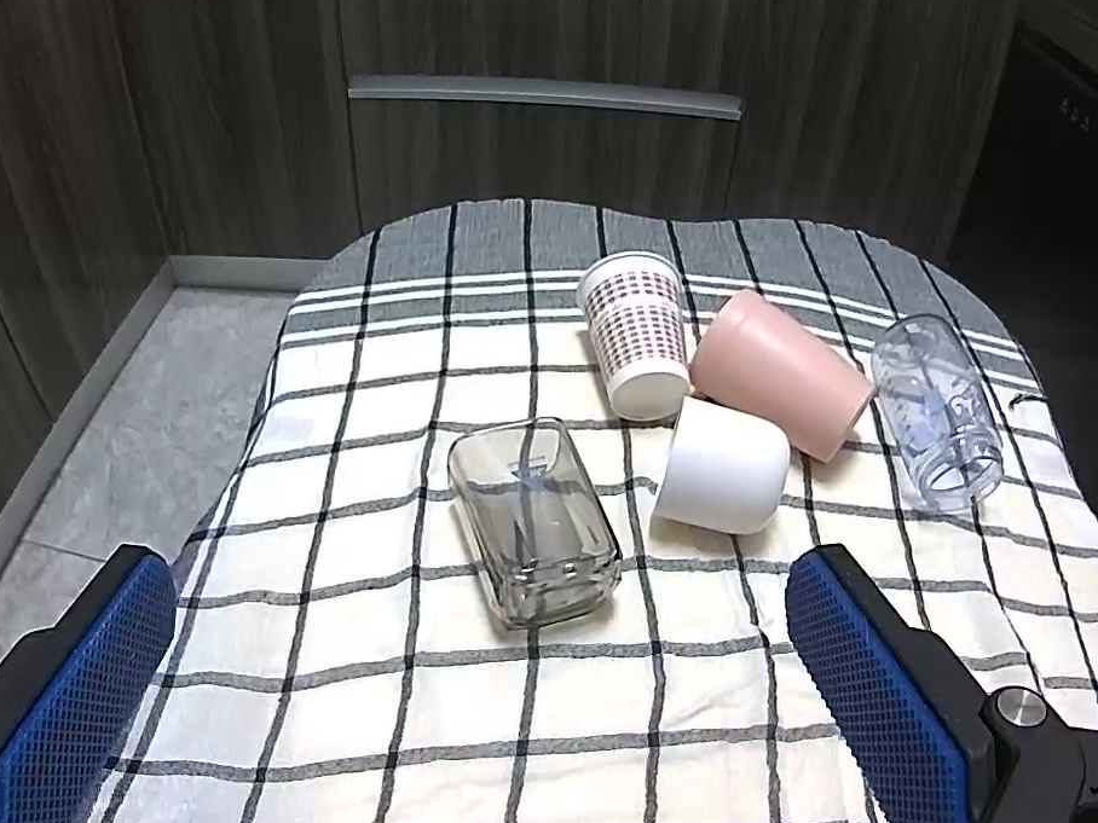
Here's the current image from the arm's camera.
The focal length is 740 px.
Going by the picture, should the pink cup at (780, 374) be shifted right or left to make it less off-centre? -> left
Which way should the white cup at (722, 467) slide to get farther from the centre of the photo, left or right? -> right
